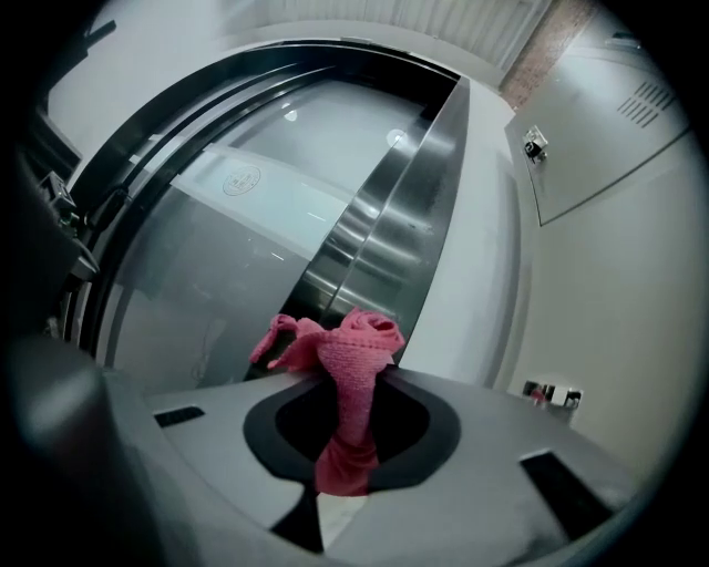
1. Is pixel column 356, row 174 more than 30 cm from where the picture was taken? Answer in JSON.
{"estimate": true}
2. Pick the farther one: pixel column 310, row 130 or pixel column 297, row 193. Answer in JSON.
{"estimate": "pixel column 310, row 130"}
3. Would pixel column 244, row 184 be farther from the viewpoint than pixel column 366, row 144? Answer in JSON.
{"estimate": false}
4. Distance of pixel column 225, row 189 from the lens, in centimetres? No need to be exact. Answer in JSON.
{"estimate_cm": 41}
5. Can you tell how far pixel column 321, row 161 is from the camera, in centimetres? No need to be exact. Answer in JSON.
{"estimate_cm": 48}
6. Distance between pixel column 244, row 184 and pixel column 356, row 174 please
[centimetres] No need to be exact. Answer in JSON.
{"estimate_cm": 35}
